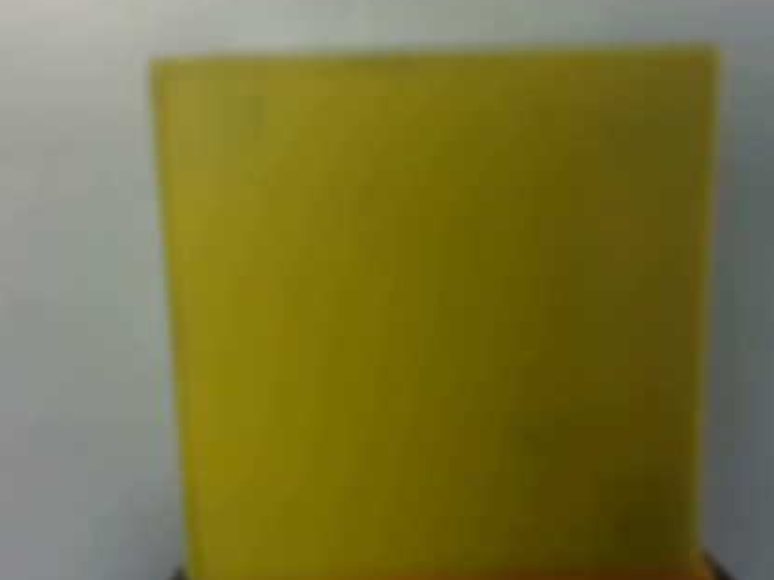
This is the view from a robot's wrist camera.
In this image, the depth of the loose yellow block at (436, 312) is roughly 9.0 cm.
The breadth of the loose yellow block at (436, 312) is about 4.2 cm.
